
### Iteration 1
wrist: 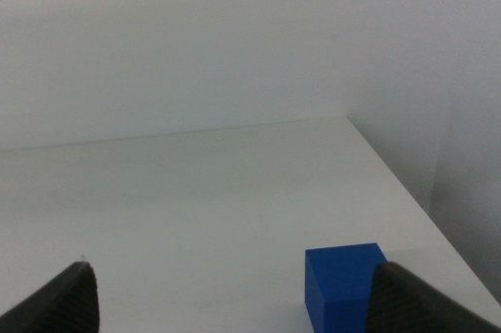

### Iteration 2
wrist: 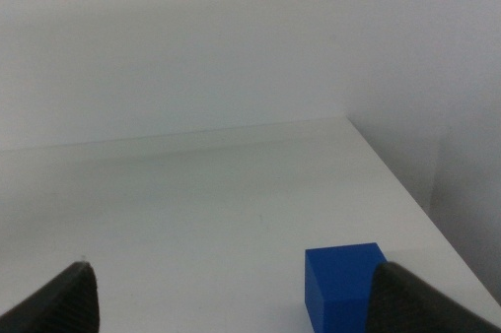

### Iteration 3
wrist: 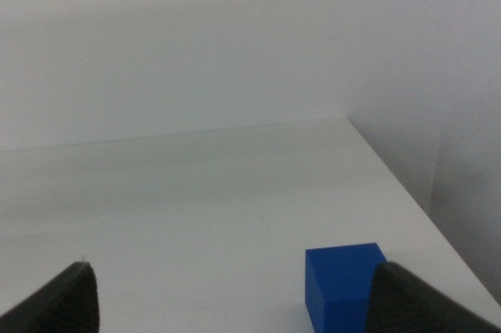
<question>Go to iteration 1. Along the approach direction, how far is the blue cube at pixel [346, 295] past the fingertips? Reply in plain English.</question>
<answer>Measured along the approach axis, the fingertips are short of the blue cube at pixel [346, 295] by 126 mm.</answer>
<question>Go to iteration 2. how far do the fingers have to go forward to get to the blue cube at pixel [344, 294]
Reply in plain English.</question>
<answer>Looking down the gripper's axis, the fingertips are behind the blue cube at pixel [344, 294] by 128 mm.</answer>
